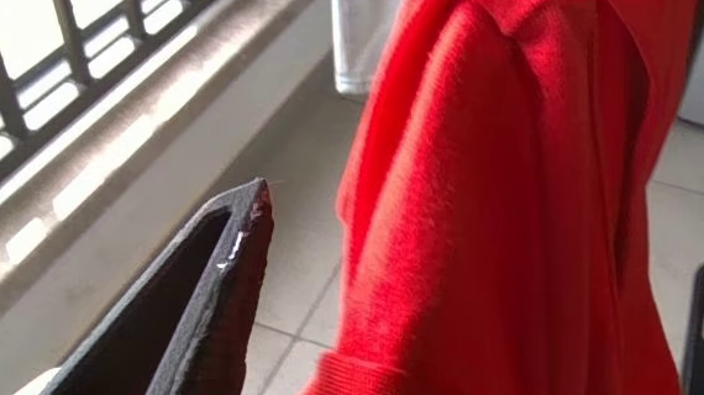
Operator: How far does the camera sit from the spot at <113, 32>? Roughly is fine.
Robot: Along the camera's viewing axis, the spot at <113, 32> is 1.2 metres out.
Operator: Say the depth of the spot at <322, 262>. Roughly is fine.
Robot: The range from the camera to the spot at <322, 262> is 1.4 metres.
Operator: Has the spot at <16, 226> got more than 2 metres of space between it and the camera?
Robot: No
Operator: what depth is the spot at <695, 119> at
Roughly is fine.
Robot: From the viewpoint of this photo, the spot at <695, 119> is 1.6 metres away.
